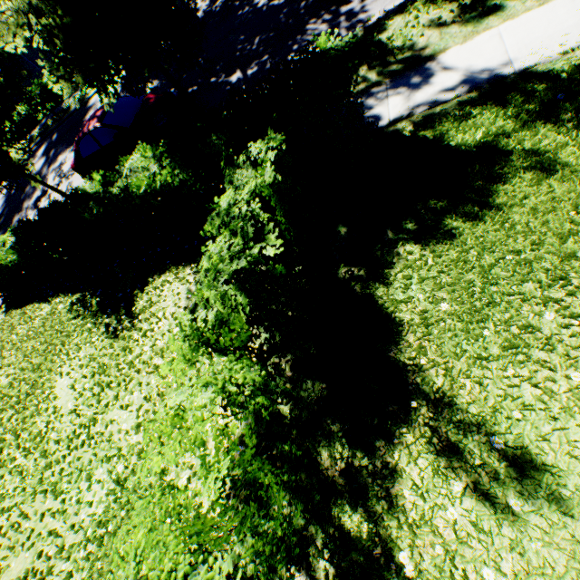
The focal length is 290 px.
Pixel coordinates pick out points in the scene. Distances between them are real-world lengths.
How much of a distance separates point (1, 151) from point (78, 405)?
28.5 feet

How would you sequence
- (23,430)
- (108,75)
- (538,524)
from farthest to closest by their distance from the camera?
(23,430) → (108,75) → (538,524)

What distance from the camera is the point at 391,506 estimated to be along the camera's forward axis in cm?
276

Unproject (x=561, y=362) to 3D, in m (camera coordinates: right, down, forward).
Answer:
(2.45, 0.65, 2.62)

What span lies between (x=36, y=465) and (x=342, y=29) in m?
11.9

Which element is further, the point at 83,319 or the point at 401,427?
the point at 83,319

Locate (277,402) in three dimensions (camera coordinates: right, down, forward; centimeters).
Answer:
(-14, 126, 324)

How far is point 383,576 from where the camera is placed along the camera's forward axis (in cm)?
258

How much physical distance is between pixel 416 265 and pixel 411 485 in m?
2.42

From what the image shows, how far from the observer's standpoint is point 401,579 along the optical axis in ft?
8.23

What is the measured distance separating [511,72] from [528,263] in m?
3.22

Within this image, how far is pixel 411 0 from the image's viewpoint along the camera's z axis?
19.4 ft

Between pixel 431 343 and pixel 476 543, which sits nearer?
pixel 476 543

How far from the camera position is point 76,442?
555 centimetres

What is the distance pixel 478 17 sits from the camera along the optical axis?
4930mm

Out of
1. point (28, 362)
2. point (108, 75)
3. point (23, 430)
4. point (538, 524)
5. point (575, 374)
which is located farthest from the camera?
point (28, 362)

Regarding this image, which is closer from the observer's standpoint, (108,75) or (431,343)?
(431,343)

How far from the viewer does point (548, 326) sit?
281 cm

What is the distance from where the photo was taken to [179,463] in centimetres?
421

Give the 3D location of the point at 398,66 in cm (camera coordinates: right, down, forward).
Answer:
(205, -423, 549)

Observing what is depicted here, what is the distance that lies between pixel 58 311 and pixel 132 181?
6.06m

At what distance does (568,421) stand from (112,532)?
5.74 m

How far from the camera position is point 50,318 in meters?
8.99
